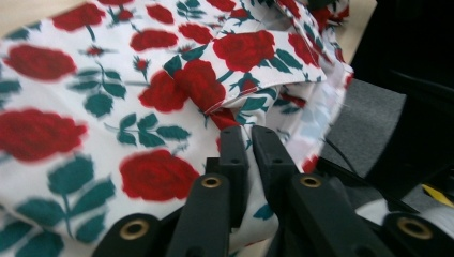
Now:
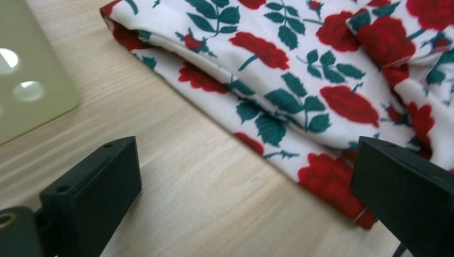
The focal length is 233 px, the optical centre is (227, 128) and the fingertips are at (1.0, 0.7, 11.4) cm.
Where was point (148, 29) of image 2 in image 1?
out of view
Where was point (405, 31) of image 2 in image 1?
[214, 74]
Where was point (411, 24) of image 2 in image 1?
[219, 66]
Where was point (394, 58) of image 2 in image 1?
[209, 104]
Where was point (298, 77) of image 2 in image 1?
[89, 156]
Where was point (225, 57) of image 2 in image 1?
out of view
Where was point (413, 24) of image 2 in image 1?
[221, 66]
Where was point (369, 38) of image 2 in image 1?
[184, 84]
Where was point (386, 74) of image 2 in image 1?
[215, 121]
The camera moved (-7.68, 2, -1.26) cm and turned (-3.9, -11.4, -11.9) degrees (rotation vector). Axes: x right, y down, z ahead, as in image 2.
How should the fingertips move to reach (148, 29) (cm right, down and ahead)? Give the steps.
In image 1: out of view, so can't triangulate
Depth ≈ 12.3 cm
Right of the camera = (x − centre x) × depth ÷ focal length = (148 − 227) × 12.3 ÷ 233 = -4.2 cm
Down from the camera = (y − centre y) × depth ÷ focal length = (29 − 128) × 12.3 ÷ 233 = -5.2 cm
Offset = (right, down, depth) − fingertips = (-4.2, -5.2, 12.3) − (1.0, 0.7, 11.4) = (-5.2, -5.9, 0.9) cm
Would closing now pinch that exact spot? no
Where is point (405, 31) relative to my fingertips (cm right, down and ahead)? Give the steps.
In image 1: (214, 74)
Lens distortion: small
With the camera's turn undone = (214, 74) rotated by (3.9, 11.4, 11.9) degrees = (274, 60)
Parallax in x = 274 − 405 = -131 px
Pixels from centre = 274 − 227 = 47 px
Depth = (focal length × move right − pixels from centre × move ahead) ÷ parallax = (233 × (-7.68) − 47 × (-1.26)) ÷ (-131) = (-1789.44 − (-59.22)) ÷ (-131) = -1730.22 ÷ (-131) = 13.2 cm
Right of the camera ≈ 10.2 cm
Down from the camera ≈ -5.6 cm
Offset = (right, down, depth) − fingertips = (10.2, -5.6, 13.2) − (1.0, 0.7, 11.4) = (9.2, -6.3, 1.8) cm
Would closing now pinch that exact spot? no
